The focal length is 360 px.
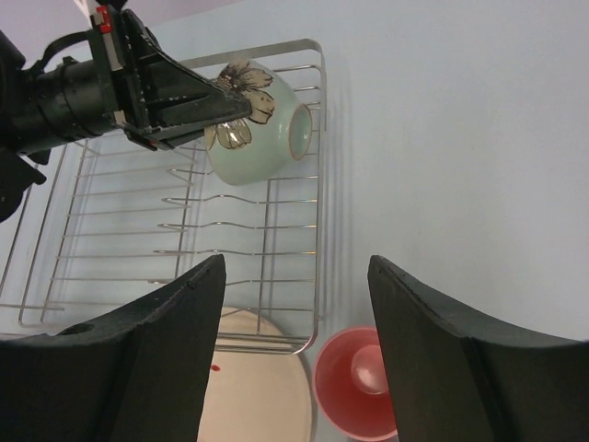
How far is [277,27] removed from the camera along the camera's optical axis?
21.13 inches

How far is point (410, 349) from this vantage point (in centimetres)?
9.3

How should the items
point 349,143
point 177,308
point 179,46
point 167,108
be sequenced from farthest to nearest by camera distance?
point 179,46 > point 349,143 > point 167,108 > point 177,308

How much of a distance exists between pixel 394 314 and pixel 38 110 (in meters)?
0.300

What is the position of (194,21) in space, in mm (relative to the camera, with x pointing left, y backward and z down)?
(166, -593, -316)

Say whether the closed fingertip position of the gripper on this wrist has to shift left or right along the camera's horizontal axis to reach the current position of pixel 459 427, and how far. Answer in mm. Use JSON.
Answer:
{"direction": "right", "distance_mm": 34}

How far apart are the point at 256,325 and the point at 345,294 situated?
10.3 centimetres

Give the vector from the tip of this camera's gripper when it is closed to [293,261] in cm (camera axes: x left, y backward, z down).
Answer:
(0.2, -25.9, 3.7)

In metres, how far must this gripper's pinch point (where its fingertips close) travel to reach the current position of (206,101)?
0.193

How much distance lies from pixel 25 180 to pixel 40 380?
0.973 feet

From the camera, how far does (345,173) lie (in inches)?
16.82

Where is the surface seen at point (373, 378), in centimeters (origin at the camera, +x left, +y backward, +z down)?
(-7.5, -34.4, 15.9)

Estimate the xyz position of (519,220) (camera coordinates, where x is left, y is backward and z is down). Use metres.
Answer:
(-0.225, -0.357, 0.007)

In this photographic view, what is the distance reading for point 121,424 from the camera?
6.8 cm

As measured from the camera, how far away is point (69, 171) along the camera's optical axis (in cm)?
55.3

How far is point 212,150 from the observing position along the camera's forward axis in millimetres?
312

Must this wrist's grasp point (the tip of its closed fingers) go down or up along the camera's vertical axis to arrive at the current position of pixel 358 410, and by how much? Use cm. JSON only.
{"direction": "down", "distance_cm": 14.8}

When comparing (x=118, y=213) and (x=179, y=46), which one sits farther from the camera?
(x=179, y=46)

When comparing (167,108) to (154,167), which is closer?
(167,108)

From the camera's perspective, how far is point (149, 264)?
1.506ft

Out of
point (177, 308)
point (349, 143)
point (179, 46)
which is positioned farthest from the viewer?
point (179, 46)

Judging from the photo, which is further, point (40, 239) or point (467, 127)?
point (40, 239)

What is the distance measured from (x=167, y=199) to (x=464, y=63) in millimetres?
412

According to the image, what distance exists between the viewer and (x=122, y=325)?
0.250 ft

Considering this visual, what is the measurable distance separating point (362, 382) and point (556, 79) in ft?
1.270

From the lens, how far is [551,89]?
39.2 cm

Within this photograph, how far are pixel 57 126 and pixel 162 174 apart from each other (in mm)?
218
